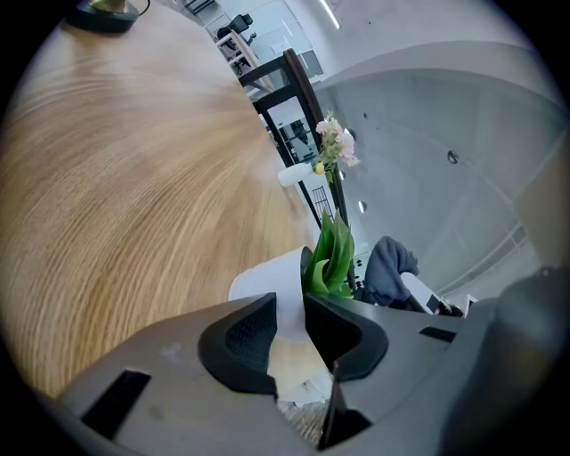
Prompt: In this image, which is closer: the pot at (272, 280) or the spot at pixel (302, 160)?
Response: The pot at (272, 280) is nearer.

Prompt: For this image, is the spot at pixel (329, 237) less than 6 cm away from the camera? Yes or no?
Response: no

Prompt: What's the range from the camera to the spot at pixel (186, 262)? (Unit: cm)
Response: About 10.9 cm.

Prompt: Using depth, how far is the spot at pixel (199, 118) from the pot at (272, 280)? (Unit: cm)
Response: 26.5 cm or so.

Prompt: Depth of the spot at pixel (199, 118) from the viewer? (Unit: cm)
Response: 15.9 cm.

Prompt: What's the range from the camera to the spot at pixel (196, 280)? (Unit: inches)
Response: It's roughly 4.4 in from the lens.

